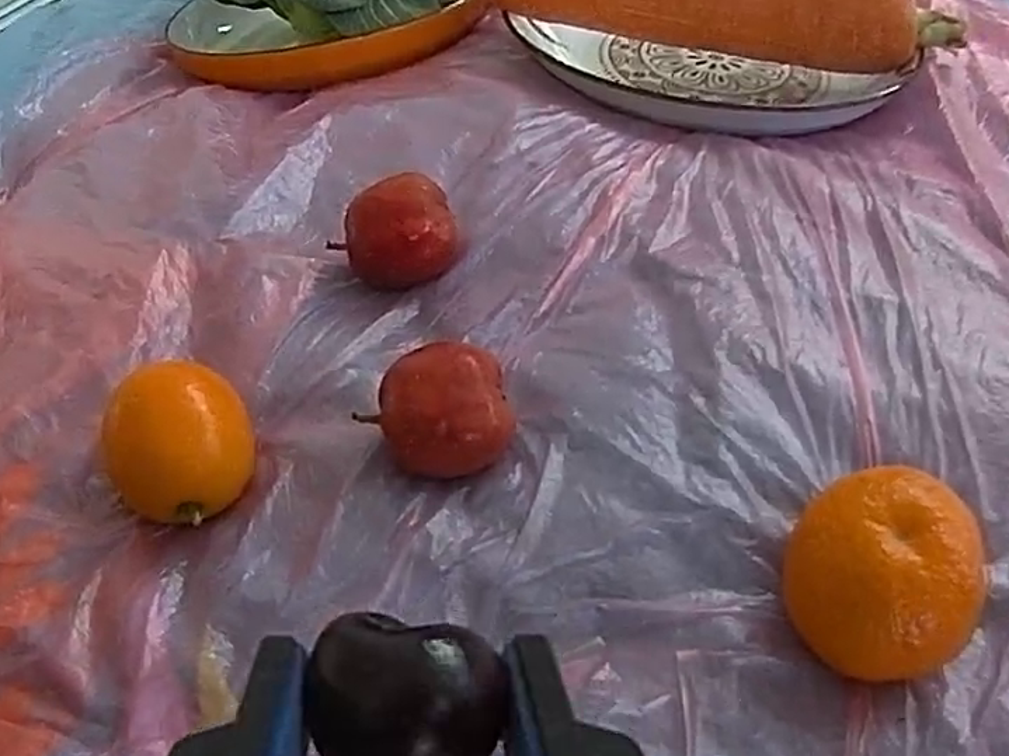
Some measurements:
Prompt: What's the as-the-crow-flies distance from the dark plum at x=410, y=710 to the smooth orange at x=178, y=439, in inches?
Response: Approximately 4.6 inches

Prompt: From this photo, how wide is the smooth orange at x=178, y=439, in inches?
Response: Approximately 1.6 inches

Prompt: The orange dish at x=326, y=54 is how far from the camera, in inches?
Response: Approximately 14.0 inches

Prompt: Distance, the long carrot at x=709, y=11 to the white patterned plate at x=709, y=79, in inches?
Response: Approximately 1.2 inches

